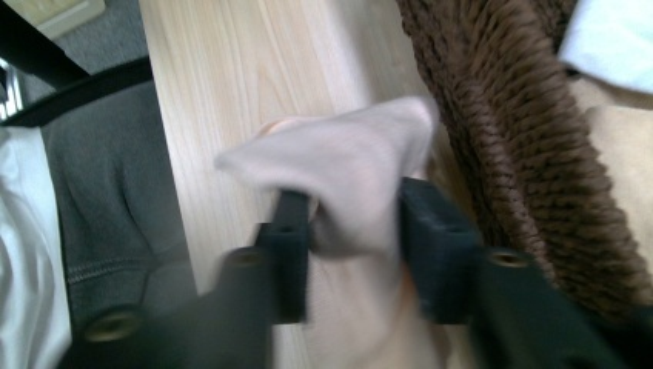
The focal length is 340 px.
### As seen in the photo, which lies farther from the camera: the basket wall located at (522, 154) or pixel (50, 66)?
Pixel (50, 66)

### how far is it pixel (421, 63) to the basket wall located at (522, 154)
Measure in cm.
Around 11 cm

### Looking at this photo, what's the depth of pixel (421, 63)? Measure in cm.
Around 18 cm

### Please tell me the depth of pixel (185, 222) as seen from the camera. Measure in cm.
Around 20 cm

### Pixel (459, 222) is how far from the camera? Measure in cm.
Around 8 cm

